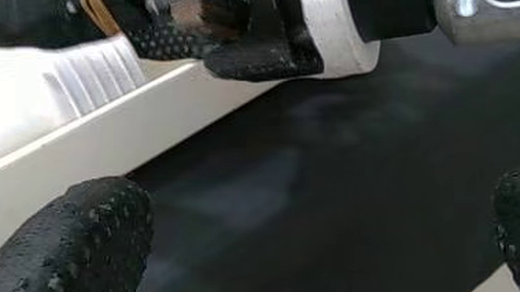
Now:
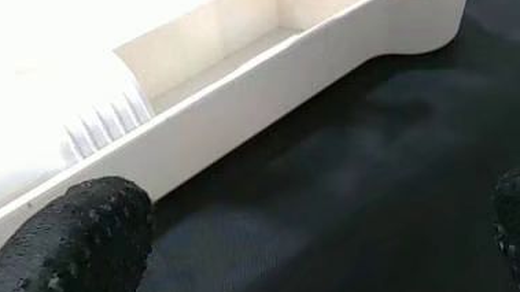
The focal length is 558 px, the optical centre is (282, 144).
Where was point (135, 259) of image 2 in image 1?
on the gripper
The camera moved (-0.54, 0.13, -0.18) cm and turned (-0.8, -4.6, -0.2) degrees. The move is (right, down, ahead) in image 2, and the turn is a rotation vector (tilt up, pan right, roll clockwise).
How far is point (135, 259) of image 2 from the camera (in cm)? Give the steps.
Match in image 1: it moves with the camera, so can't triangulate
Depth ~ 9.3 cm
